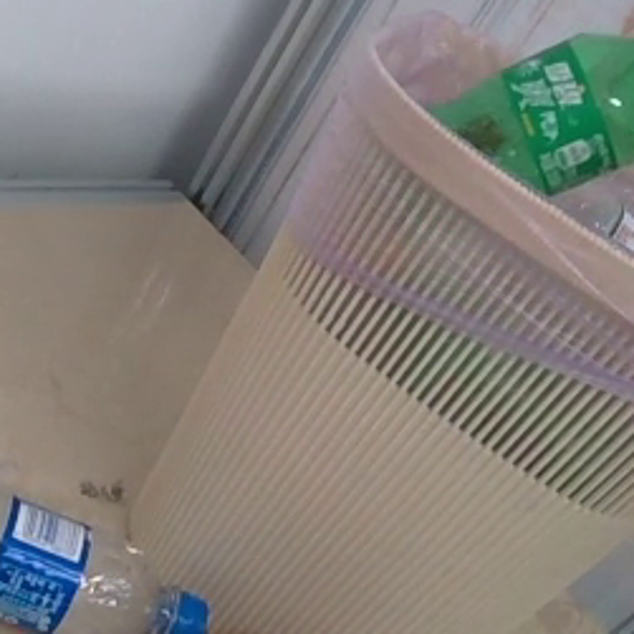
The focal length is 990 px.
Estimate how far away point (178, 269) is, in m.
0.83
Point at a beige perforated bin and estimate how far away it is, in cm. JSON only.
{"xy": [453, 395], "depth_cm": 41.2}
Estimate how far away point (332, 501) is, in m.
0.46
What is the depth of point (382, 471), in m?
0.44
